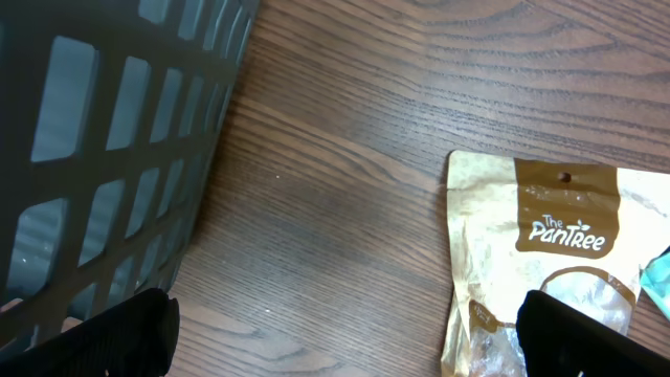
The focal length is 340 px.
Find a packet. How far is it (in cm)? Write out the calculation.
Pixel: (559, 225)
Edge pixels: (451, 263), (640, 269)
Size in pixels = √((640 - 451)² + (269 - 263)²) = 189 px
Actual size ≈ 12.5 cm
Depth = focal length · actual size / size in pixels = 340 · 12.5 / 189 = 22.5 cm
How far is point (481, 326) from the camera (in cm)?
24.6
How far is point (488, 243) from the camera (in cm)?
23.7
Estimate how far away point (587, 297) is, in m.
0.23
